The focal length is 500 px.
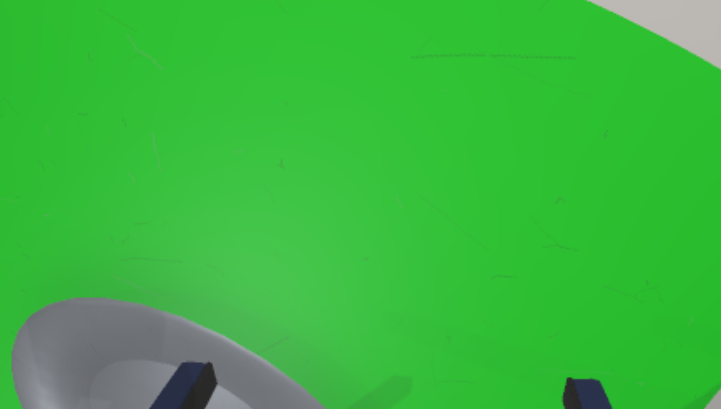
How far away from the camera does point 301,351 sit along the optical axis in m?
0.181

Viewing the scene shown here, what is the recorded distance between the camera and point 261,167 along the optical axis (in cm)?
15.2

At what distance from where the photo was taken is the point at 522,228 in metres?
0.148

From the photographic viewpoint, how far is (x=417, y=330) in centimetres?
16.9

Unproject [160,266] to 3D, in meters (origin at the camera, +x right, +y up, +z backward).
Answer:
(-0.073, -0.021, -0.173)

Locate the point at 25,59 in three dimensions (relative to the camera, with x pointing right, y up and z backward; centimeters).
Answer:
(-11.8, 5.3, -14.7)

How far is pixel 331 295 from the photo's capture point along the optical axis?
0.551 feet

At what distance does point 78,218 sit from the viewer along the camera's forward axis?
17.0 cm

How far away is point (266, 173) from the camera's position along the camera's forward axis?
0.501 feet

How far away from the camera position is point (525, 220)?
0.147m

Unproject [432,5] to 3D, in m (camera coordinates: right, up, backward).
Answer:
(0.018, 0.053, -0.126)

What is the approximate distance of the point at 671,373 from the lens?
6.45 inches
